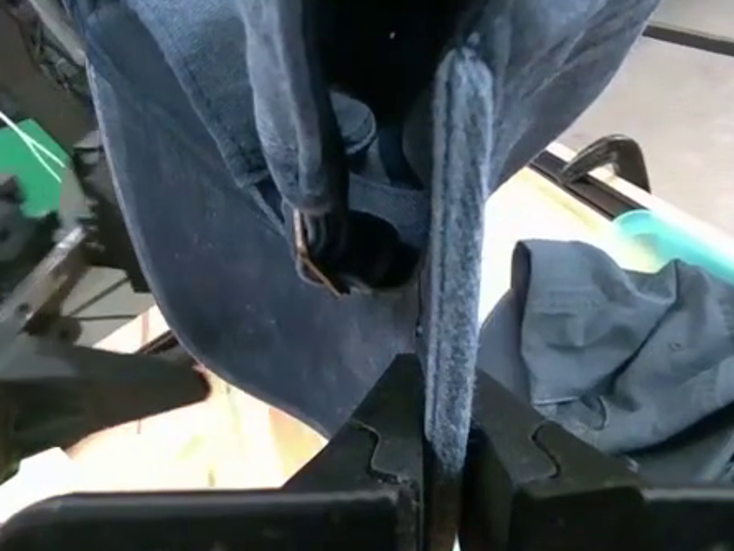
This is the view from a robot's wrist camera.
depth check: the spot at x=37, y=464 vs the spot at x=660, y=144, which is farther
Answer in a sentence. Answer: The spot at x=660, y=144 is the more distant one.
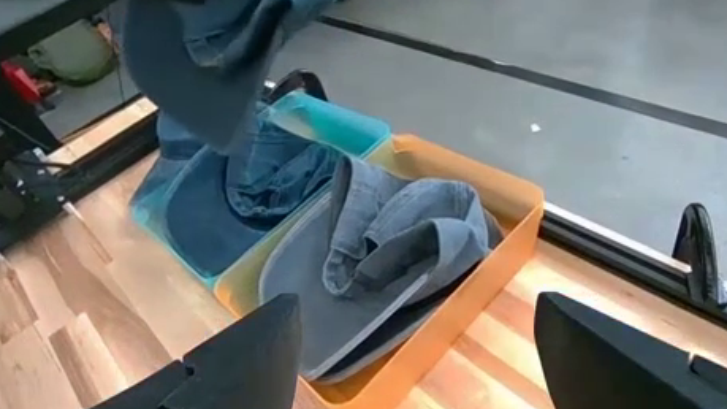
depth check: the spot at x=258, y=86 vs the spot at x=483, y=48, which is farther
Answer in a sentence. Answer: The spot at x=483, y=48 is the more distant one.
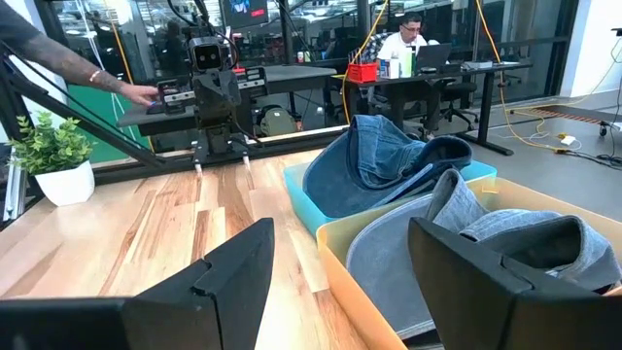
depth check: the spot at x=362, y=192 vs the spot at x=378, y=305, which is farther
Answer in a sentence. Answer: The spot at x=362, y=192 is the more distant one.
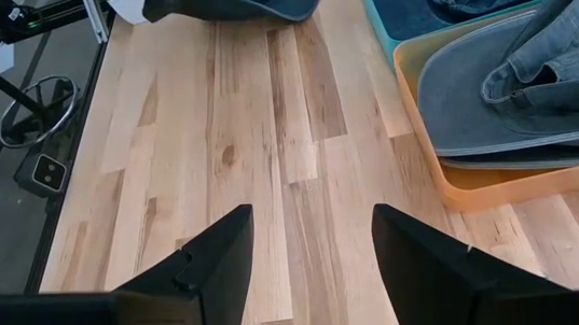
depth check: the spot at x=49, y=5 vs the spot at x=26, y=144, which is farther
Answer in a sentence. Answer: The spot at x=26, y=144 is the more distant one.
